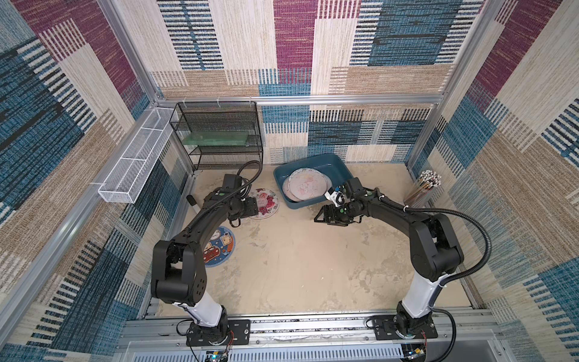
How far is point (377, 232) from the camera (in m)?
0.984
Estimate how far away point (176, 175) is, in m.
1.146
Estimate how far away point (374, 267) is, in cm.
88.6
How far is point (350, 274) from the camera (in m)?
0.868
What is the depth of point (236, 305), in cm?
80.5
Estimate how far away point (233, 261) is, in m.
0.906
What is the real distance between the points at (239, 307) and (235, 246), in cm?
23.4
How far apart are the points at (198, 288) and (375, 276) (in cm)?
65.4
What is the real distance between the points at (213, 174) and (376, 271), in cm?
90.0
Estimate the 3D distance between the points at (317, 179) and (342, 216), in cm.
33.1
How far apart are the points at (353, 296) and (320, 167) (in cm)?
64.5
